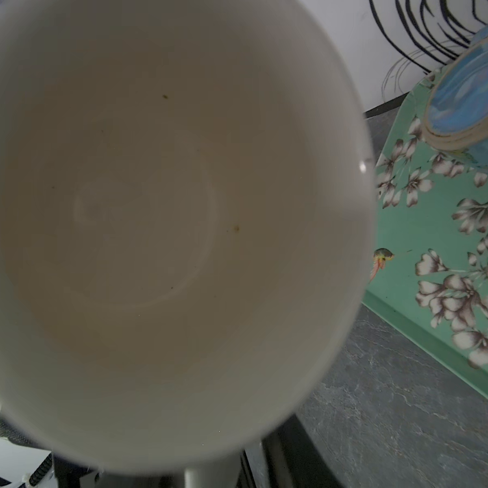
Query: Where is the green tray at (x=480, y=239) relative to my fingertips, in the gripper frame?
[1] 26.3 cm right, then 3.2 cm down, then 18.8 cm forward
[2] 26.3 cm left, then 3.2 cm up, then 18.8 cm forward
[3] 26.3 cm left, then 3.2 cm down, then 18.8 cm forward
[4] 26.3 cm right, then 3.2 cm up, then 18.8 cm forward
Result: [1] 26.3 cm right, then 3.2 cm down, then 18.8 cm forward
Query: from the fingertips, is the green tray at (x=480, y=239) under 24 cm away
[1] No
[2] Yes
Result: [1] No
